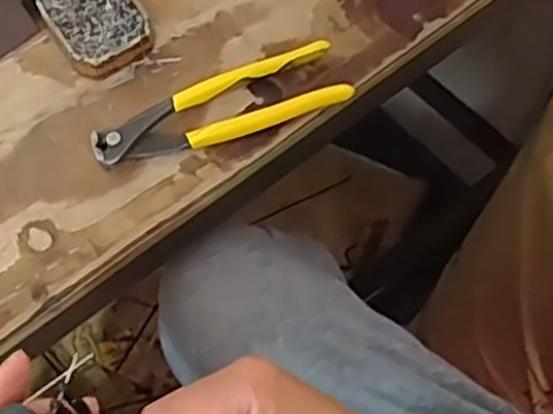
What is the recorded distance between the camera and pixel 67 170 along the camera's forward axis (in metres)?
0.477

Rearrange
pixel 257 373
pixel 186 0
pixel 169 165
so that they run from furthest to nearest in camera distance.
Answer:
pixel 186 0 > pixel 169 165 > pixel 257 373

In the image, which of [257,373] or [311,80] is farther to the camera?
[311,80]

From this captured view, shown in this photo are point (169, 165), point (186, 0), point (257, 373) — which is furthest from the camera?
point (186, 0)

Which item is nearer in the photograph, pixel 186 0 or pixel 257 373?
pixel 257 373

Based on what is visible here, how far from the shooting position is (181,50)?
513mm

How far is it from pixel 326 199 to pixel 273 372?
0.880 m

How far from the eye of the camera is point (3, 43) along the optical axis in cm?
51.1

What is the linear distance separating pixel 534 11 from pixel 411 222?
0.410 meters

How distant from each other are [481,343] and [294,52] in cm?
50.6

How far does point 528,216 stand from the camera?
2.388 ft

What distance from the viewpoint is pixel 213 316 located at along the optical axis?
0.503 m

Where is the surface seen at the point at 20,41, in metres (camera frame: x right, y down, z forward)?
(-0.182, -0.118, 0.516)

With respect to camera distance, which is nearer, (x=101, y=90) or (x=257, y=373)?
(x=257, y=373)

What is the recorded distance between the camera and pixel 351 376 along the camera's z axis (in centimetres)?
48.8

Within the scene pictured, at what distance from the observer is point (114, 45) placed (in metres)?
0.496

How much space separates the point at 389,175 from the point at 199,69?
75.5 cm

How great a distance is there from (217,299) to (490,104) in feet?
2.212

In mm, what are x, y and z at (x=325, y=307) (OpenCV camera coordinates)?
(31, 66, 508)

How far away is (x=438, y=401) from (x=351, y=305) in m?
0.080

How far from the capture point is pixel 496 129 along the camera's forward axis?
3.530 feet

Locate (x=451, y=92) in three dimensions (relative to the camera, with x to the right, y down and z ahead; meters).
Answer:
(0.244, -0.163, 1.101)

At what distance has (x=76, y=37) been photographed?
1.643ft
